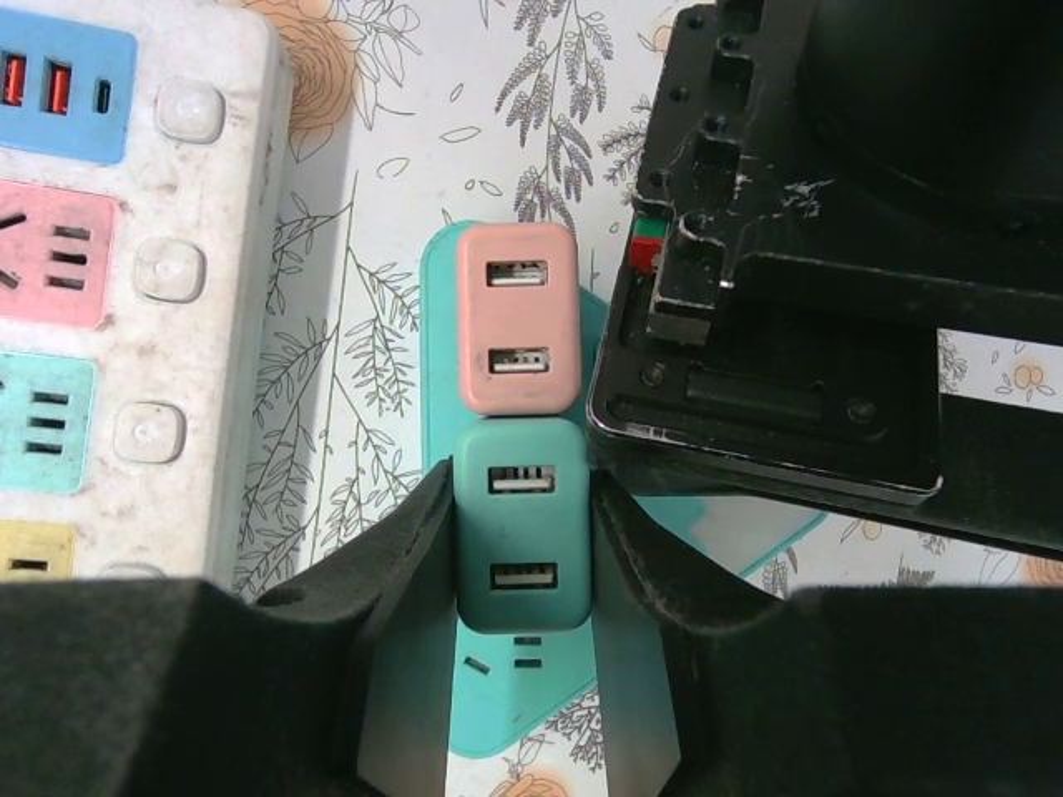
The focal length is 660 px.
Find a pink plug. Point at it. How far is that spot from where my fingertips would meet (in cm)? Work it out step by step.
Where the fingertips would meet: at (527, 480), depth ≈ 14.9 cm
Pink plug: at (519, 316), depth ≈ 12.7 cm
Ahead = object depth − fingertip depth = 12.7 − 14.9 = -2.2 cm
Right of the fingertips ≈ -0.1 cm
Down from the fingertips ≈ -3.5 cm
Straight-line distance = √(ahead² + right² + down²) = √((-2.2)² + (-0.1)² + (-3.5)²) = 4.1 cm
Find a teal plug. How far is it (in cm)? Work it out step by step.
Position in the image: (524, 532)
Opposite edges: (519, 418), (526, 632)
Size in pixels = √((526 − 519)² + (632 − 418)²) = 214 px
True size ≈ 4.0 cm
Depth = focal length × true size ÷ size in pixels = 660 × 4.0 ÷ 214 = 12.3 cm
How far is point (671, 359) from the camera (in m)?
0.101
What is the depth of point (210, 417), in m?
0.170
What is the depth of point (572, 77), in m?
0.219
